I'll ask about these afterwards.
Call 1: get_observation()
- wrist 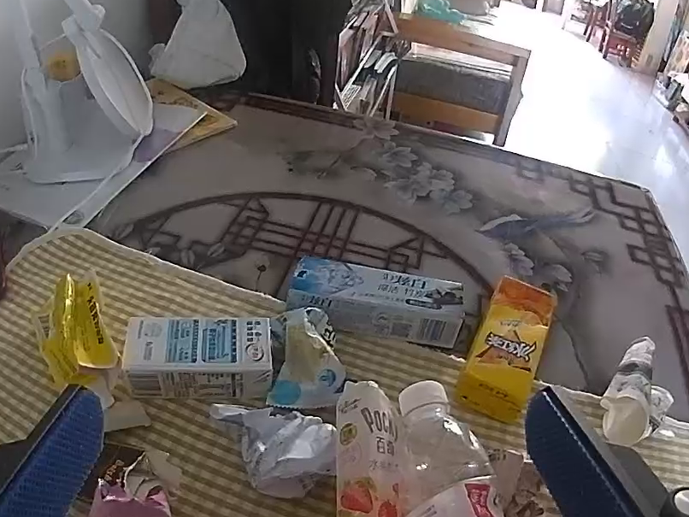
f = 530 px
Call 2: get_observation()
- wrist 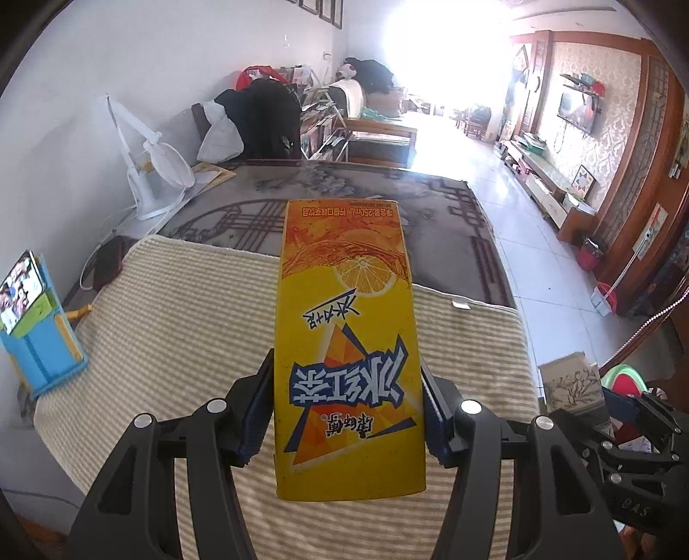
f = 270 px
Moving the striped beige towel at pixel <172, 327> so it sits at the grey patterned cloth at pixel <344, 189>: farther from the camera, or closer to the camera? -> farther
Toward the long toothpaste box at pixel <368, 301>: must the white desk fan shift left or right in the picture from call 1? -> right
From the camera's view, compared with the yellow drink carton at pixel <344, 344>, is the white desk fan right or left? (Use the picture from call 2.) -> left
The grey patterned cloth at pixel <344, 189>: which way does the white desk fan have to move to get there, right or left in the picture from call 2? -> right
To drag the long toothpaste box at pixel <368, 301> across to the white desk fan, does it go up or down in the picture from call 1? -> up
